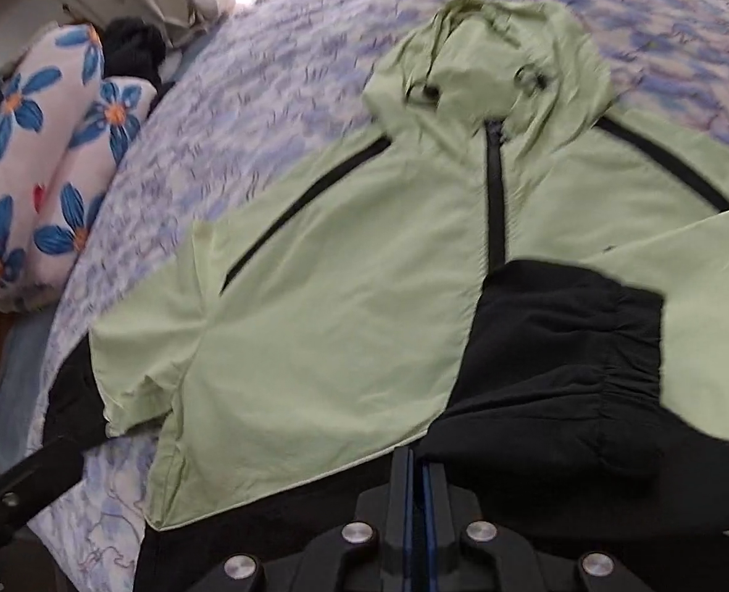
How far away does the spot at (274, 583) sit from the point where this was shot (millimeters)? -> ~57 millimeters
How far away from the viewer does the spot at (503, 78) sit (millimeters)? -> ~304 millimeters
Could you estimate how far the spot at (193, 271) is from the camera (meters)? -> ~0.362 meters
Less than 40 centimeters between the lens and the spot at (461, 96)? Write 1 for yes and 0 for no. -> 1
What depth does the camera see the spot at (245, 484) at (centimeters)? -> ~24.3 centimeters
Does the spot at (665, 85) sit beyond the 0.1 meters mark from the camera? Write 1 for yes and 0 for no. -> 1
